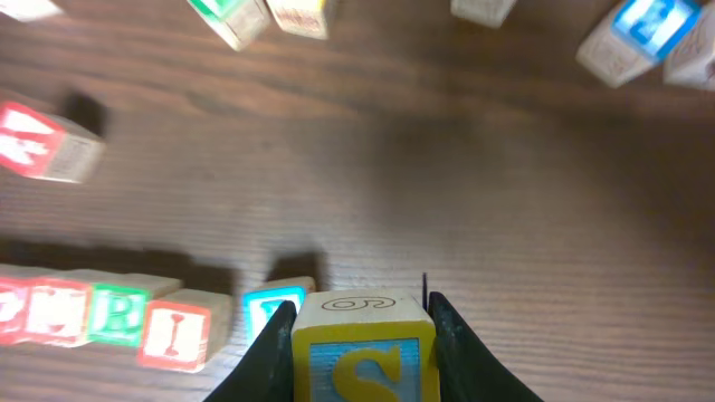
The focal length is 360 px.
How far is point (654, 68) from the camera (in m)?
0.197
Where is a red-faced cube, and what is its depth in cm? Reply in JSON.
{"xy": [60, 297], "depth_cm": 17.4}
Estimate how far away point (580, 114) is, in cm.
19.8
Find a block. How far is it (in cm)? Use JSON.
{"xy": [363, 329], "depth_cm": 7.3}
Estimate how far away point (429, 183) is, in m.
0.199
